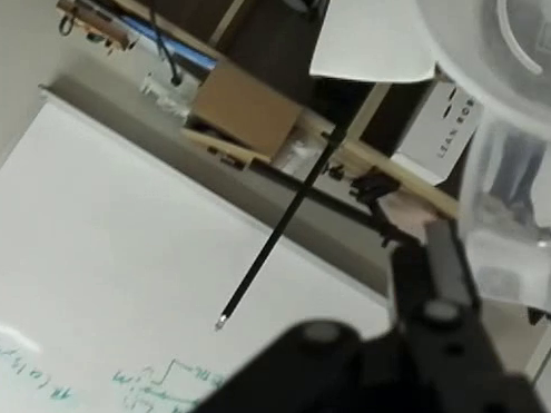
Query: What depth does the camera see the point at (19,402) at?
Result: 2126 millimetres
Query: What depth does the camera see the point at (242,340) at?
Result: 2147 millimetres
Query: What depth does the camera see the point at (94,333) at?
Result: 2123 millimetres
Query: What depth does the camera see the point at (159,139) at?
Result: 2151 millimetres
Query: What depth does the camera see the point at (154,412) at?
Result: 2138 millimetres
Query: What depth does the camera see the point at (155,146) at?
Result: 2151 millimetres
